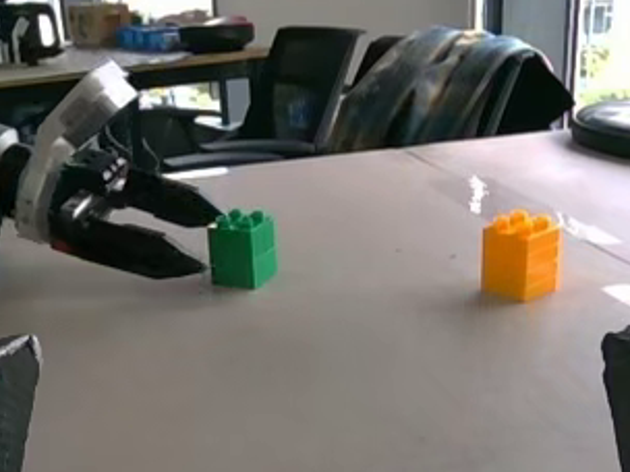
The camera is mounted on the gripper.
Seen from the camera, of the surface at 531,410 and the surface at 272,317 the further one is the surface at 272,317.
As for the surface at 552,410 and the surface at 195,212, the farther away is the surface at 195,212.
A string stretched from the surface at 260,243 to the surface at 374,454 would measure 19 centimeters.
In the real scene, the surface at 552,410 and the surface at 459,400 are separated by 4 centimeters, point to point.
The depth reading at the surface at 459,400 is 35 centimeters.
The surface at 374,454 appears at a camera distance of 31 centimeters.
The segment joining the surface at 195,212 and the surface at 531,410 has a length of 24 centimeters.
